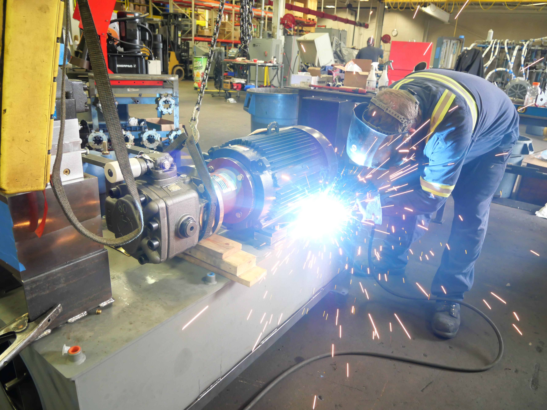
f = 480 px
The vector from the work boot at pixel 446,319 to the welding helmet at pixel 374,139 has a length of 3.3 ft.
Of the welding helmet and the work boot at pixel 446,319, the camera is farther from the work boot.
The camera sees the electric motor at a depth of 6.4 ft.
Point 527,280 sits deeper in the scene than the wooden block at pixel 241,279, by 4.1 ft.
